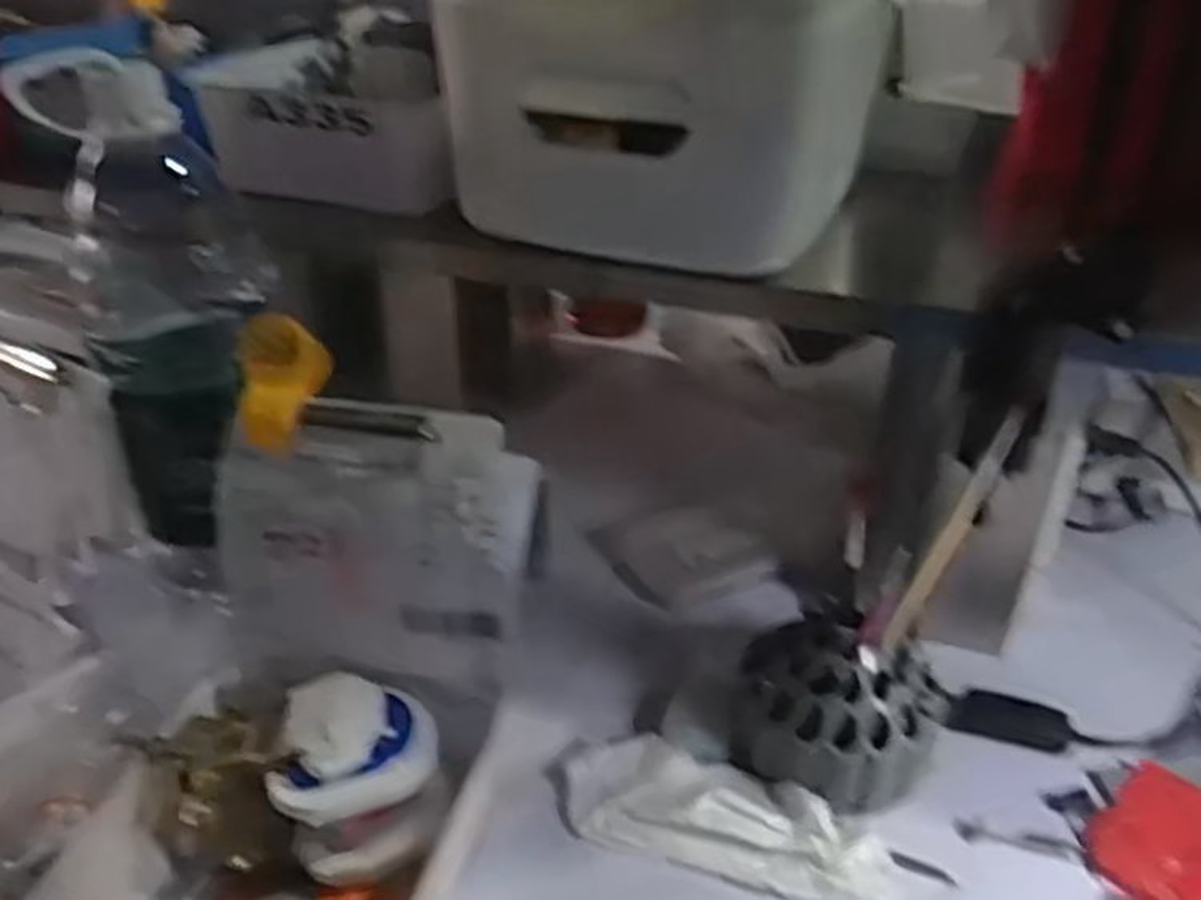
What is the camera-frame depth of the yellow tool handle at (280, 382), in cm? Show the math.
Opposite edges: (278, 311), (278, 452)
Physical span across the line of sight ~ 6.6 cm
Span in the image = 452 - 311 = 141 px
Focal length ~ 1020 px
Distance from the camera = focal length * physical span / span in the image = 1020 * 6.6 / 141 = 47.7 cm
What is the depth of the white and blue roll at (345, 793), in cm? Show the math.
Opposite edges: (353, 673), (353, 885)
Physical span across the line of sight ~ 9.6 cm
Span in the image = 885 - 673 = 212 px
Distance from the camera = focal length * physical span / span in the image = 1020 * 9.6 / 212 = 46.2 cm
